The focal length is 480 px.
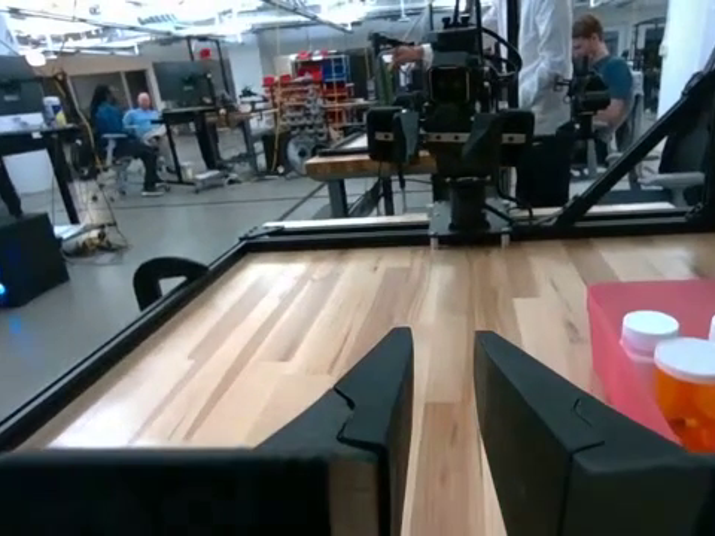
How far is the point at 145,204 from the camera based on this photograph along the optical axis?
519.1 centimetres

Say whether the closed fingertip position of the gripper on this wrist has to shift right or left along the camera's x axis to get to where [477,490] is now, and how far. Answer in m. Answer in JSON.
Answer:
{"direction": "right", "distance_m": 0.055}

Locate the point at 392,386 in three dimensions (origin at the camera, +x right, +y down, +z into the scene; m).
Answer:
(0.006, 0.019, 0.078)

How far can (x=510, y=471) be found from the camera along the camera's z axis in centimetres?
8.1

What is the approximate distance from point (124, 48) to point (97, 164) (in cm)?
122.5

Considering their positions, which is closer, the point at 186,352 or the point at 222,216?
the point at 186,352

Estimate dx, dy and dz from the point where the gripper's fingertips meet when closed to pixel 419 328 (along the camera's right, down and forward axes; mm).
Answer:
(45, 43, 396)

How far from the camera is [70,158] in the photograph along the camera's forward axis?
4487 millimetres

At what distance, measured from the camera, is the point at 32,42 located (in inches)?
179.23

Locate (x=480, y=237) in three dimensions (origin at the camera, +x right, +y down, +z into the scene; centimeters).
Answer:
(18.9, -4.7, 72.3)

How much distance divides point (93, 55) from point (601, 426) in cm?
571.1

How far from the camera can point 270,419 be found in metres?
0.396

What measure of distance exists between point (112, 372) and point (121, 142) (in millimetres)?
5189

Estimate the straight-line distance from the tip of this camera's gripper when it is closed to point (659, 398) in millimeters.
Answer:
258

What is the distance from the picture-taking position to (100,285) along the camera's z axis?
3.451 meters

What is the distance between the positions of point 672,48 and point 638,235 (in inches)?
142.64

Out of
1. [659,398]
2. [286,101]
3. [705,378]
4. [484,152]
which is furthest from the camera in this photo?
[286,101]

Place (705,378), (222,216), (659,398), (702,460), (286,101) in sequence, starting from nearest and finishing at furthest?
(702,460), (705,378), (659,398), (222,216), (286,101)

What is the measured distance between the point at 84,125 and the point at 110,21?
1098 mm

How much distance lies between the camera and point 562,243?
0.692 m

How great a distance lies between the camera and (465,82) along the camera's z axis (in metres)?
0.517

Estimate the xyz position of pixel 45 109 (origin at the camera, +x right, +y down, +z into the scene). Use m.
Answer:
(-2.445, -1.251, 4.047)

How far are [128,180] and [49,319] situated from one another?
2783 mm

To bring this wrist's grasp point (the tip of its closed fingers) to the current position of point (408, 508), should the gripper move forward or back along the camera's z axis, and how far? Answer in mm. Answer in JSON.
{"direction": "forward", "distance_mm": 183}

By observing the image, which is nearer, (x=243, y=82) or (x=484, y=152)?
(x=484, y=152)

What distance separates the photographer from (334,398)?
0.244 feet

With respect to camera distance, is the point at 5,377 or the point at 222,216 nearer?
the point at 5,377
